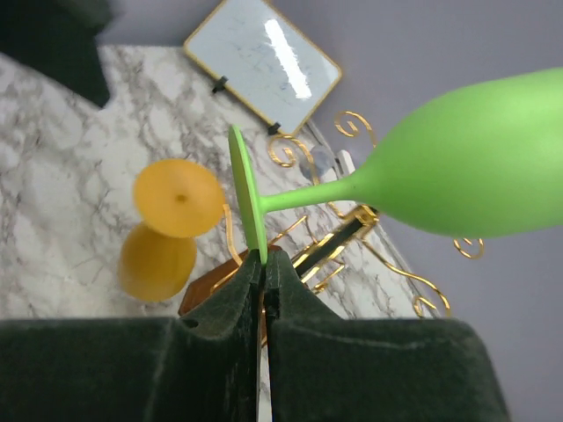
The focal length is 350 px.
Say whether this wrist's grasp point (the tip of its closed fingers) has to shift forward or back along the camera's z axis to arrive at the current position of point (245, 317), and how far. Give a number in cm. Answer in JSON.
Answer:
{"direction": "back", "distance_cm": 6.9}

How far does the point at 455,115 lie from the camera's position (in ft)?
0.484

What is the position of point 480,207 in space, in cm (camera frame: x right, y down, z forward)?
(8.4, -0.2, 14.6)

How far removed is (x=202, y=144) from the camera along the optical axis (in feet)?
2.140

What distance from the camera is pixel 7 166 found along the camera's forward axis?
45.4cm

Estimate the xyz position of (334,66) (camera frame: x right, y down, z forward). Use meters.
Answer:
(0.118, -0.334, 0.788)

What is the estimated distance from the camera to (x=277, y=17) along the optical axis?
762 millimetres

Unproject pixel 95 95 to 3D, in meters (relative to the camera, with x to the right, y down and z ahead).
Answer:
(-0.095, -0.059, 0.173)

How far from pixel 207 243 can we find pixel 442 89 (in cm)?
51.8

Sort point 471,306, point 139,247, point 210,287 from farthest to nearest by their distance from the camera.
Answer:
1. point 471,306
2. point 210,287
3. point 139,247

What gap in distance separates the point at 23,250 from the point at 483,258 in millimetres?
769

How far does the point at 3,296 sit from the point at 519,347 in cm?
86.8

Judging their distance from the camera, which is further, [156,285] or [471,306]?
[471,306]

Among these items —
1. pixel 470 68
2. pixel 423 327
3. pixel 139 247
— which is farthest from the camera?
pixel 470 68

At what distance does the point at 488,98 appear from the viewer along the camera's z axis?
147 millimetres

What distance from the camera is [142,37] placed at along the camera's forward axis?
0.722 m

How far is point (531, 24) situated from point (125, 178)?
2.207 ft

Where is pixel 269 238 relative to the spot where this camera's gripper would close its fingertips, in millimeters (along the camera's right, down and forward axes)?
(-18, 29, 480)

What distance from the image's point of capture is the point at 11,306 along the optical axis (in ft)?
1.273

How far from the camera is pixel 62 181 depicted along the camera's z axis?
0.483 metres

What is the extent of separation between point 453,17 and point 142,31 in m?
0.602

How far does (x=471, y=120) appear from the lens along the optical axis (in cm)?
14.4

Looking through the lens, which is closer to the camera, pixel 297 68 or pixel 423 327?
pixel 423 327

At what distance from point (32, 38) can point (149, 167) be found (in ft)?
0.419

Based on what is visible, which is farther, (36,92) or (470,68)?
(470,68)

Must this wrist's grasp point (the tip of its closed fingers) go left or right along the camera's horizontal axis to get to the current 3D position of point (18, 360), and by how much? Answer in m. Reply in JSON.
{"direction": "left", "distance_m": 0.018}

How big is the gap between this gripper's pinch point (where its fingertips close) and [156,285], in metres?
0.242
